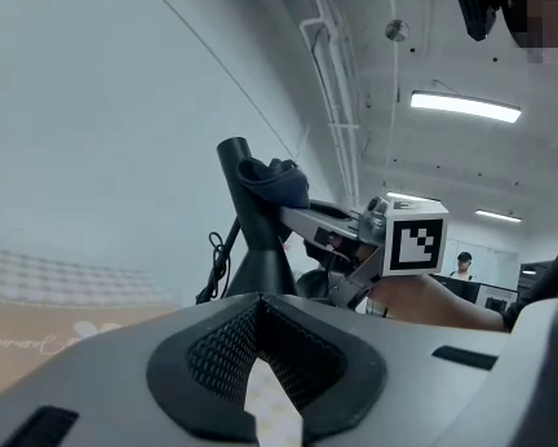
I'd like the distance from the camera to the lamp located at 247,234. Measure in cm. ~24.5cm
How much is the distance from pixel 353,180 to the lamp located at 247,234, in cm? ~409.9cm
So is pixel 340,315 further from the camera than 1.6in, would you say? yes
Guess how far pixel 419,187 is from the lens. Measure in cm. ~450.1cm
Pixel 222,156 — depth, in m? ~0.237m
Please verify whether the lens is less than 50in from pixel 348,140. no
